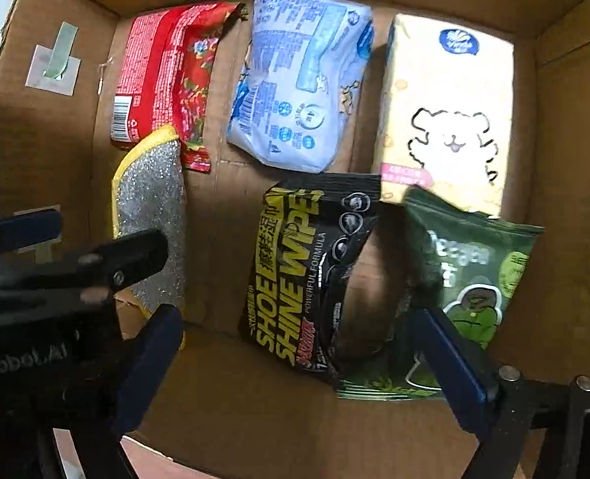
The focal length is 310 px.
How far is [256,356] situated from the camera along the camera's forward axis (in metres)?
0.204

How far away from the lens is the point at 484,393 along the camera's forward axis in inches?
2.47

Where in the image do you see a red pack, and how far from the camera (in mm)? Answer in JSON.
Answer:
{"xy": [166, 74], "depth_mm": 163}

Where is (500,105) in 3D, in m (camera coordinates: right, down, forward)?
(0.095, -0.061, 0.109)

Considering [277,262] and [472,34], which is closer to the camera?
[472,34]

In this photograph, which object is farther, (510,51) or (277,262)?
(277,262)

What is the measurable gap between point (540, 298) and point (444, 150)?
10.7cm

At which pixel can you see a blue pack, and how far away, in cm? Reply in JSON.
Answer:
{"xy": [301, 79], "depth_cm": 13.1}

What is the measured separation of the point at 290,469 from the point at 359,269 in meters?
0.122

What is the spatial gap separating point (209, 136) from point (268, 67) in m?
0.070

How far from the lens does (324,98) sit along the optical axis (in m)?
0.134

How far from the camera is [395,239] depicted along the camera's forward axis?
0.590 ft

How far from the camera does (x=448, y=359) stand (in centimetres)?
8.4

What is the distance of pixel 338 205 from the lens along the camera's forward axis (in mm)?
150

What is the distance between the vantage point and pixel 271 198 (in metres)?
0.177

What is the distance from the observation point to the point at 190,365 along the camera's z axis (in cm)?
18.1

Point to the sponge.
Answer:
(151, 203)

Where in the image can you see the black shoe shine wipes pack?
(301, 273)

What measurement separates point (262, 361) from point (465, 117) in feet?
0.624

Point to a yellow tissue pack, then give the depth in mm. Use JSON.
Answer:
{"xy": [445, 109], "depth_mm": 119}

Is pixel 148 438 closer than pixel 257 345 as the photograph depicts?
Yes

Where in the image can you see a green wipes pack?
(465, 283)

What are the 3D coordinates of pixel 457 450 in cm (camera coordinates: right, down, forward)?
(8.7, 11.7, 12.1)
